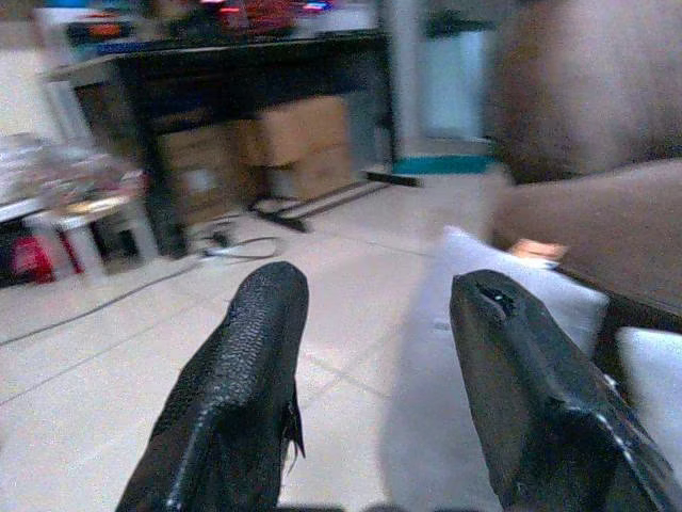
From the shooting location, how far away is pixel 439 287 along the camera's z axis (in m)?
0.54

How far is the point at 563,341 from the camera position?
0.07 meters

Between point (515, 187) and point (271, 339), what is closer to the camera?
point (271, 339)

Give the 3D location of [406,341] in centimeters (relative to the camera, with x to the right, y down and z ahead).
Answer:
(7.8, 11.2, 55.9)

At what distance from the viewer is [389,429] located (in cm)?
58.2

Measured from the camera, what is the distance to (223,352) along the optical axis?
65 millimetres

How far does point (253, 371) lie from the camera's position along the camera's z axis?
6.3cm

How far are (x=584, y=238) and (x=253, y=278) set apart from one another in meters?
0.49

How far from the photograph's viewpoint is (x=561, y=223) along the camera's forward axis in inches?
20.59

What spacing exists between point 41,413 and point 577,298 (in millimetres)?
1015

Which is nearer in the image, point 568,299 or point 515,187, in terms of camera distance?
point 568,299

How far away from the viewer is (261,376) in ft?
0.21

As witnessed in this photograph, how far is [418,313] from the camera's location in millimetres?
554

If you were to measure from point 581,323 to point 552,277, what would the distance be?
5.3cm

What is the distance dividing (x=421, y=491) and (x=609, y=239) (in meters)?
0.36

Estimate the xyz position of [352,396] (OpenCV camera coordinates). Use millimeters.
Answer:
(12, 272, 833)

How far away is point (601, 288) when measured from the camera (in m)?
0.44

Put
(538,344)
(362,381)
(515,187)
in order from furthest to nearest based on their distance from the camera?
(362,381) → (515,187) → (538,344)

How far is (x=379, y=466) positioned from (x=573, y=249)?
43.9 cm

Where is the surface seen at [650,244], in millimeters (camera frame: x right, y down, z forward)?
(306, -10, 433)

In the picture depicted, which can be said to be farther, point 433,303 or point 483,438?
point 433,303

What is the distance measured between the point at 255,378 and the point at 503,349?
4.0 cm

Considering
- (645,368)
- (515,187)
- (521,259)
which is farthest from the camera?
(515,187)
